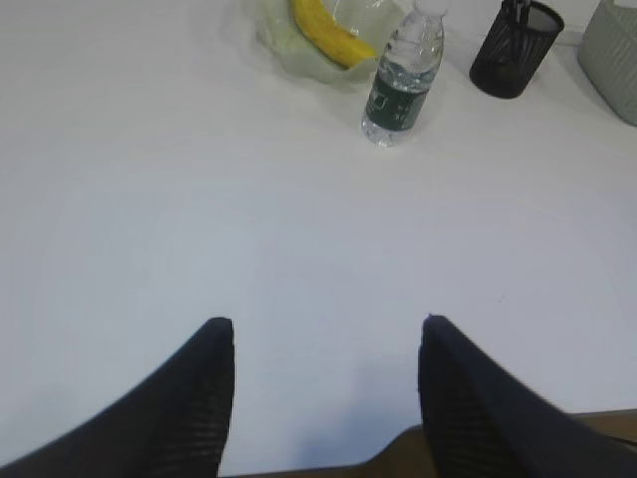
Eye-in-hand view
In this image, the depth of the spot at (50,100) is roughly 52.0cm.
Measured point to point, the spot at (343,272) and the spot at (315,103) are 23.4cm apart.
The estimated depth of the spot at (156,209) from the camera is 46.2cm.
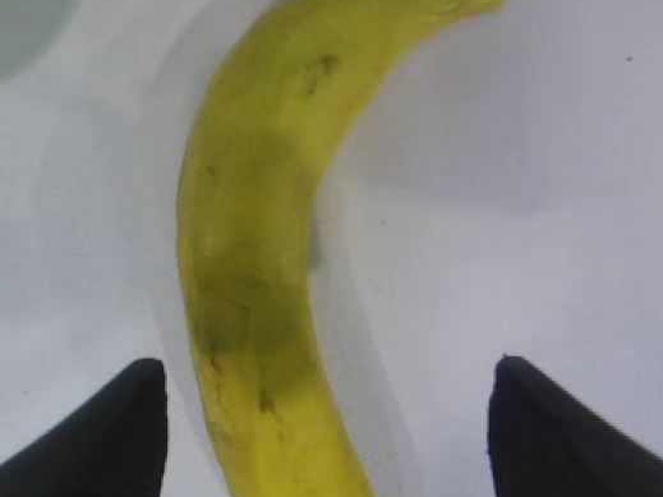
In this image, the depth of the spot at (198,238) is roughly 13.7cm.
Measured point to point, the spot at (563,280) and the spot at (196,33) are 12.7cm apart.
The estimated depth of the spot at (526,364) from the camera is 11.5cm.
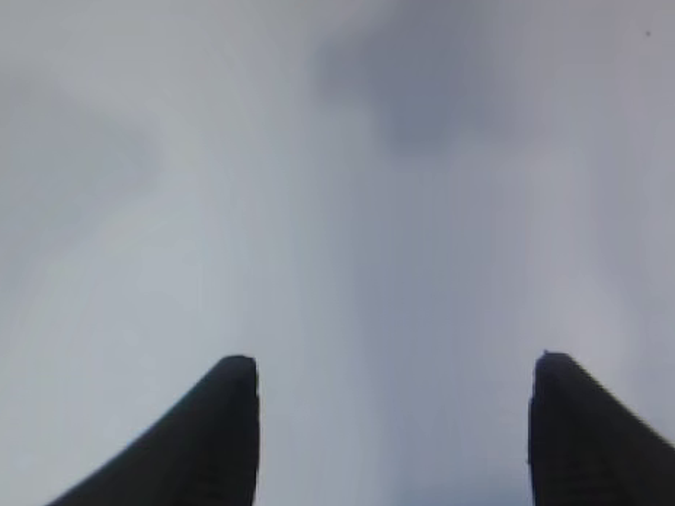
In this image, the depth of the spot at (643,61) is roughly 28.8cm.
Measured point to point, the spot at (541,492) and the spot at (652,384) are 21.8cm apart.
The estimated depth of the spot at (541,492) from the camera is 11.2cm.
